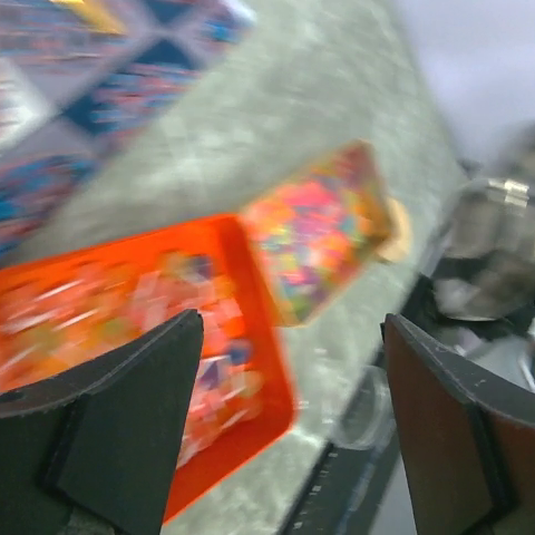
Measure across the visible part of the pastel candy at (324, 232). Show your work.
Real size ≈ 12.5 cm
Opposite edges: (301, 170), (343, 284)
Size in pixels = √((343 − 301)² + (284 − 170)²) = 121 px
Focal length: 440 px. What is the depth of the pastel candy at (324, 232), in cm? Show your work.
Depth = focal length × real size ÷ size in pixels = 440 × 12.5 ÷ 121 = 45.5 cm
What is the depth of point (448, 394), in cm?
8.2
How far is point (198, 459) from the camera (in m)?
0.34
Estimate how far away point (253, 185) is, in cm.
41.1
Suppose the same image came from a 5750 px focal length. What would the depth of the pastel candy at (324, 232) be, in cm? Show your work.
Depth = focal length × real size ÷ size in pixels = 5750 × 12.5 ÷ 121 = 594.0 cm
